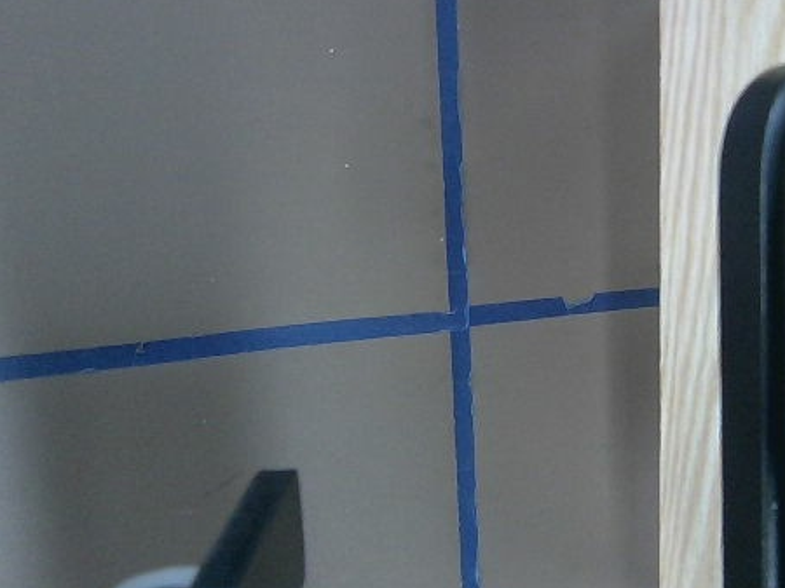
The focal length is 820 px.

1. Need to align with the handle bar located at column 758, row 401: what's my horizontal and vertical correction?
3.5 cm to the right / 2.5 cm up.
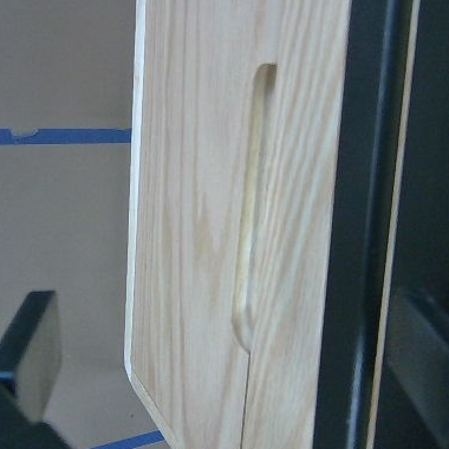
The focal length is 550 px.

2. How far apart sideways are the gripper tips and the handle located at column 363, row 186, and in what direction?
3.2 cm to the right.
